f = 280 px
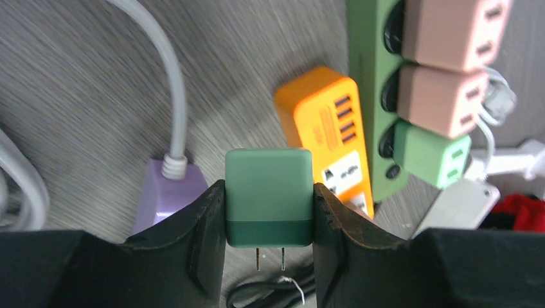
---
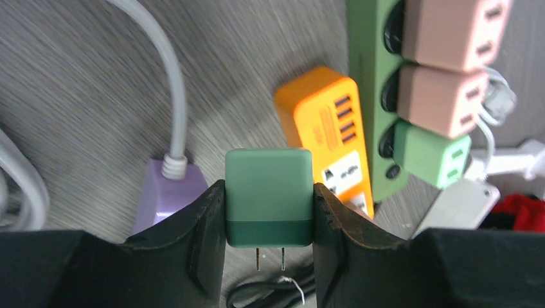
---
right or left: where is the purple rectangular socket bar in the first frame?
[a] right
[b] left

[b]

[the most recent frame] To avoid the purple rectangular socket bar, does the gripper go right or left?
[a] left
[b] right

[b]

